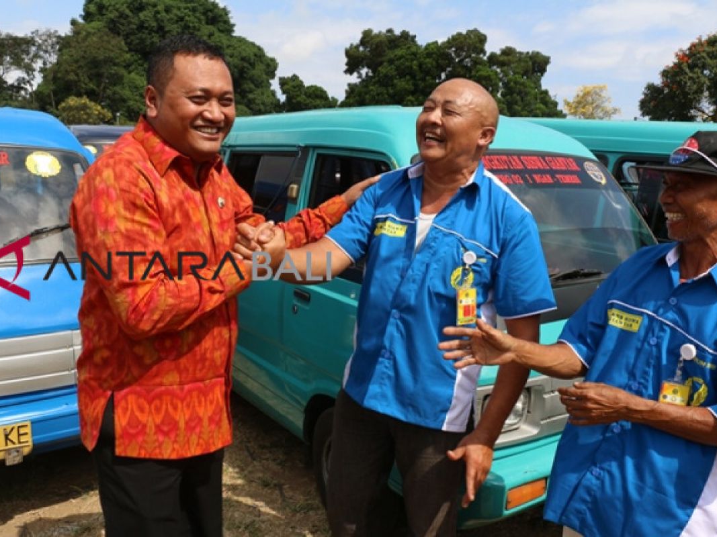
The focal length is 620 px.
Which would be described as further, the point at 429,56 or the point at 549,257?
the point at 429,56

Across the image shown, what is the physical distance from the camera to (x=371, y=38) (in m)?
36.3

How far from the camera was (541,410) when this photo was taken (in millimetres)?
2753

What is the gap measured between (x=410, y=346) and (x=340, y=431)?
488 millimetres

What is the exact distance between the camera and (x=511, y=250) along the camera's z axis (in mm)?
2110

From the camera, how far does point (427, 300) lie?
2.15 metres

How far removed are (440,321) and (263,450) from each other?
2585 millimetres

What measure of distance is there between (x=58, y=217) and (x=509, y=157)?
9.23 feet

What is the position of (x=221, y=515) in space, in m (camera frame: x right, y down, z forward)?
(-0.51, 0.92, 2.32)

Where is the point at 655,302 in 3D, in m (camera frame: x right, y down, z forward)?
(0.84, 0.10, 1.75)

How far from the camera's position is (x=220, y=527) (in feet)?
7.72

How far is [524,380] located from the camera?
2113mm

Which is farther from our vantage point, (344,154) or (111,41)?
(111,41)

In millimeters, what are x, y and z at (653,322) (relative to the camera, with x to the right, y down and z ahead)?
(825, 151, 1738)

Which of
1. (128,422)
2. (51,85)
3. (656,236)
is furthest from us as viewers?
(51,85)

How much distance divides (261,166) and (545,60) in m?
42.2

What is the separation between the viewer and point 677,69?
20522 mm

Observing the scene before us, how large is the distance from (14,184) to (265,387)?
2034 mm

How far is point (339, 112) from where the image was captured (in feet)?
12.3

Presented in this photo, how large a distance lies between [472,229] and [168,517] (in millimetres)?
1381

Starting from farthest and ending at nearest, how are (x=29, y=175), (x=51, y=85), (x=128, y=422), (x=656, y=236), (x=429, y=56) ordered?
(x=51, y=85)
(x=429, y=56)
(x=656, y=236)
(x=29, y=175)
(x=128, y=422)

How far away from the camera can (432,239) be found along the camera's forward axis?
7.16 feet

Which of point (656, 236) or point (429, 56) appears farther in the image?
point (429, 56)
